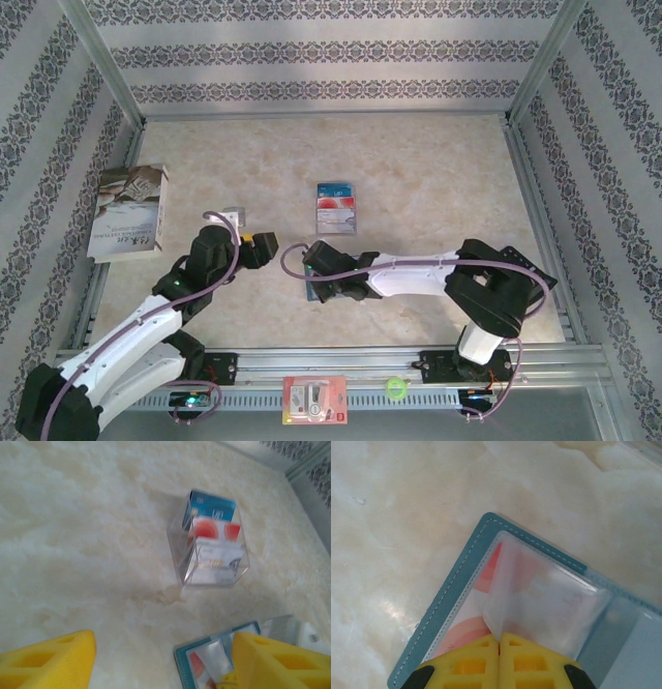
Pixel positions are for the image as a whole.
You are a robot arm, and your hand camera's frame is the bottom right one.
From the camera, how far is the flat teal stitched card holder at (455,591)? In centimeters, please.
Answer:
10.7
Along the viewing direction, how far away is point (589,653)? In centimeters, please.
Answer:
10.2
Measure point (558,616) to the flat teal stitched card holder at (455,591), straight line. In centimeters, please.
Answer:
5.5
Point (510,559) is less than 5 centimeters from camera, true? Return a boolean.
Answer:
False
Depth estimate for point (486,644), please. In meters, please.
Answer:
0.080
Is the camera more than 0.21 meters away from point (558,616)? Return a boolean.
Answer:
False
